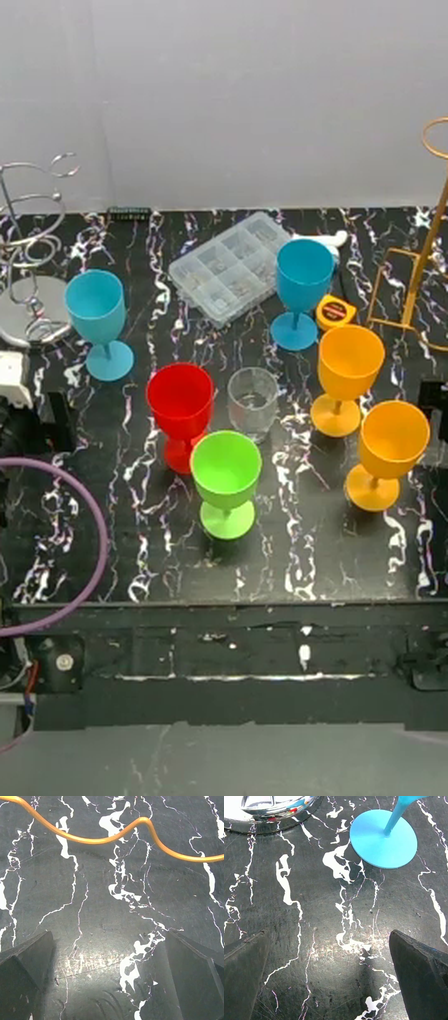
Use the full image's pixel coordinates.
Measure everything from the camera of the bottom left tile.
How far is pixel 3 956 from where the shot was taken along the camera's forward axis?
0.094 metres

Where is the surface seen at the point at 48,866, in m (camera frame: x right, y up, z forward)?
(-0.060, 0.039, 0.189)

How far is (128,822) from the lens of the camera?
22.1 cm

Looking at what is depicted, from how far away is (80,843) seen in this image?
20.3 cm

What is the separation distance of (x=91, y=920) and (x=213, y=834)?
16.9 centimetres

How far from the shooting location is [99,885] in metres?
0.188

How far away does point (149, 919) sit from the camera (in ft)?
0.594

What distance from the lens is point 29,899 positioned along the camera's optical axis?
17.6cm

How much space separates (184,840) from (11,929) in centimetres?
19.2

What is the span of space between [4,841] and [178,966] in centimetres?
18.9

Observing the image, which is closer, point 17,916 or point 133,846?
point 17,916

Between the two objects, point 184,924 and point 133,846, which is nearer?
point 184,924

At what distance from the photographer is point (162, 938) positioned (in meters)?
0.176

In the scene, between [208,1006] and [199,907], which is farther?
[199,907]

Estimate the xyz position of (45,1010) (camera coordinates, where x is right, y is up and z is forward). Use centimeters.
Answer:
(-4.9, -7.5, 14.6)

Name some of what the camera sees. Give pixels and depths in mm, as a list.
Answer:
- gold rack (109, 840): 189 mm

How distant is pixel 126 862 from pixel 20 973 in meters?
0.140

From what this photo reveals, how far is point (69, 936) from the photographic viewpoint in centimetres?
16.8
